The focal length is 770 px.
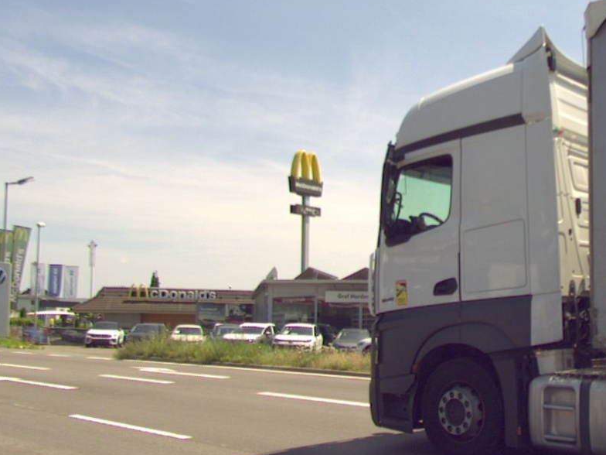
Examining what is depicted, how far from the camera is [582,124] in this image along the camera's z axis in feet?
20.6

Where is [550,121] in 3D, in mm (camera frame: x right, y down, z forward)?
(2147, -909, 6551)

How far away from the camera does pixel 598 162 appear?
6.10 metres

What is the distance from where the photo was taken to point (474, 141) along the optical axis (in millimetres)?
7168

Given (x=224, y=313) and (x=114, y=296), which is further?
(x=114, y=296)

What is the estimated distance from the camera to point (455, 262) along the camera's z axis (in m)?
7.22

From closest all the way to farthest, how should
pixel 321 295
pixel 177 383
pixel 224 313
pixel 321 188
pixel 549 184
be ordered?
pixel 549 184 < pixel 177 383 < pixel 321 295 < pixel 224 313 < pixel 321 188

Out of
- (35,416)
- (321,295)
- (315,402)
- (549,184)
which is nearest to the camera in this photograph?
(549,184)

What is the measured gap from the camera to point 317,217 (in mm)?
57574

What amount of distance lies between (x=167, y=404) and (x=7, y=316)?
105 feet

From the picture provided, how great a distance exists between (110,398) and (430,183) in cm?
813

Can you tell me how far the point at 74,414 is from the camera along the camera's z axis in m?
11.2

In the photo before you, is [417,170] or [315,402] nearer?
[417,170]

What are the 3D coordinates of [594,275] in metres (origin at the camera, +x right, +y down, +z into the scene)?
(2.39, 0.37, 6.04)

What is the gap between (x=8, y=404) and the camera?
12.8m

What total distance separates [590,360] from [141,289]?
56.2 meters

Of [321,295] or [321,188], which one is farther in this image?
[321,188]

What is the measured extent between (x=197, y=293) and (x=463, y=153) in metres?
53.9

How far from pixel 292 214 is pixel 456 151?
4927cm

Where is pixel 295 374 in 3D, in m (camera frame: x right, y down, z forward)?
(-0.15, 3.33, 18.06)

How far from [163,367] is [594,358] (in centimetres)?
1686

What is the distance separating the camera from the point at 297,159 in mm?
56844

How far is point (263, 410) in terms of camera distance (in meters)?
11.5
